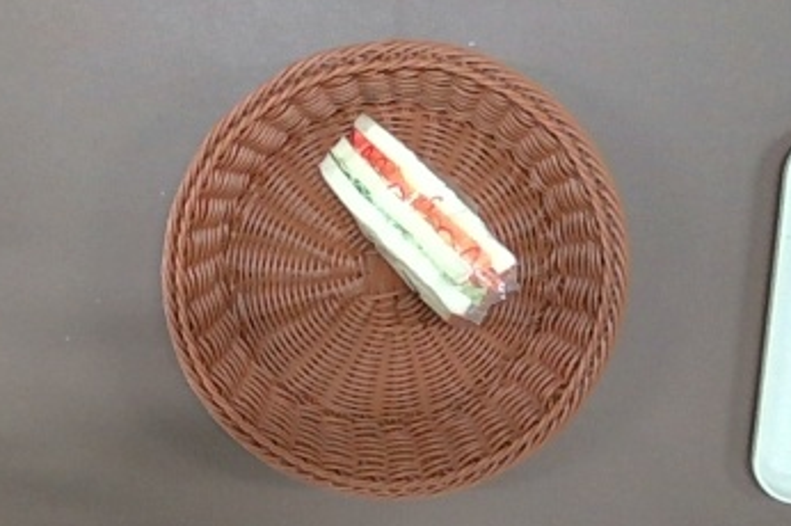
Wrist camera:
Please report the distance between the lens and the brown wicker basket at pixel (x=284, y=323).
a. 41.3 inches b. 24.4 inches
b. 24.4 inches
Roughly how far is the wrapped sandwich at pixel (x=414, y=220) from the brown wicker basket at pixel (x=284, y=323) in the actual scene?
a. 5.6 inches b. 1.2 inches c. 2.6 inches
a. 5.6 inches
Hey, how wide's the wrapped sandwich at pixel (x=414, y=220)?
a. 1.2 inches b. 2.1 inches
b. 2.1 inches
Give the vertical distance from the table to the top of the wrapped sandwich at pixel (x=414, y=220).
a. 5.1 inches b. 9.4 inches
a. 5.1 inches
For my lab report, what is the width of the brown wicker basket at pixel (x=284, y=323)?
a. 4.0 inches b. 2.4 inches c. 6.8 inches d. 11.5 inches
d. 11.5 inches
